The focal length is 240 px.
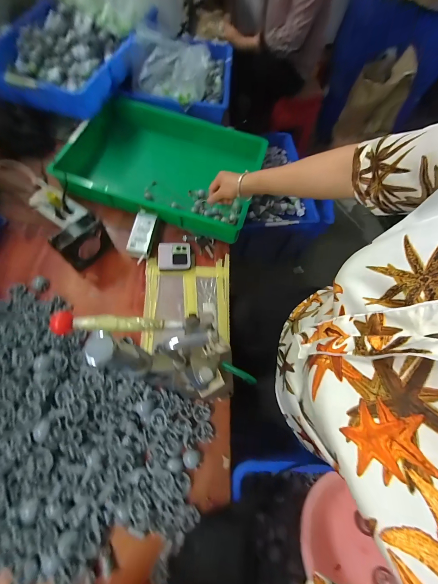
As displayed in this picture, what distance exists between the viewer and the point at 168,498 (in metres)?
0.485

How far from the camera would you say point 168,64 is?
0.869 meters

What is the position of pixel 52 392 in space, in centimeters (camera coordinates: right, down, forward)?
(-34.8, 21.1, 50.8)

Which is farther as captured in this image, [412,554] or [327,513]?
[327,513]

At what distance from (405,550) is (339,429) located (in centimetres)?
7.7

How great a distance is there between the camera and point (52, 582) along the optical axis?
415mm

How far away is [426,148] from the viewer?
0.266 m

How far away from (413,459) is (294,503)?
0.659 m

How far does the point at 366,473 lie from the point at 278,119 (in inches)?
82.79

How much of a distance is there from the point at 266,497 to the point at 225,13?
2.318 meters

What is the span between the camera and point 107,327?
39.7 centimetres

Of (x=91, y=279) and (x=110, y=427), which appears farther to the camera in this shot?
(x=91, y=279)

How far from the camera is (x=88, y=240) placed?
2.010ft

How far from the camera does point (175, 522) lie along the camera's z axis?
1.534 ft

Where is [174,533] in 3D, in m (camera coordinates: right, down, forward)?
(-0.085, 0.462, 0.467)

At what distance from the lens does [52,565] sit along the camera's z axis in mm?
423

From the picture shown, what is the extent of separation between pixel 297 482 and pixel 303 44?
184.8 cm

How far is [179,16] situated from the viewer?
112.3 centimetres

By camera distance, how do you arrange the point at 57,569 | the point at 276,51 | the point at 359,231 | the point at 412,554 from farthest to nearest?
1. the point at 359,231
2. the point at 276,51
3. the point at 57,569
4. the point at 412,554

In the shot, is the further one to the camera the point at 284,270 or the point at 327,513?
the point at 284,270

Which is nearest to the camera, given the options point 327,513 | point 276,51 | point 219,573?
point 219,573

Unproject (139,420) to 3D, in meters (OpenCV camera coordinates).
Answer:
(-0.173, 0.277, 0.527)

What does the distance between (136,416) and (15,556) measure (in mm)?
298
